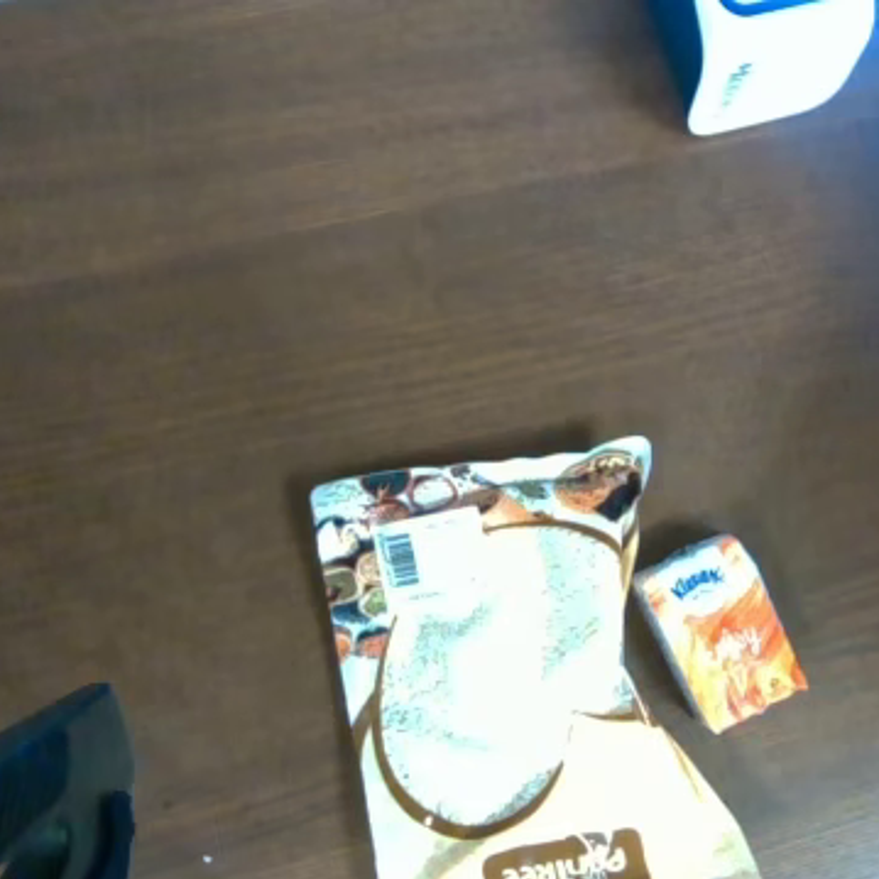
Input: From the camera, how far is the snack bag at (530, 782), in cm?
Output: 34.1
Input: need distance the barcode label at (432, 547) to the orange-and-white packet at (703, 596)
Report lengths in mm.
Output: 123
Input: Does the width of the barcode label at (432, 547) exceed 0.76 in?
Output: Yep.
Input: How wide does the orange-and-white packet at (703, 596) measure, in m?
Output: 0.053
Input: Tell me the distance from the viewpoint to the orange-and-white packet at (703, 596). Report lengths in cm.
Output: 35.1
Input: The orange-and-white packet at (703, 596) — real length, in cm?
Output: 7.7
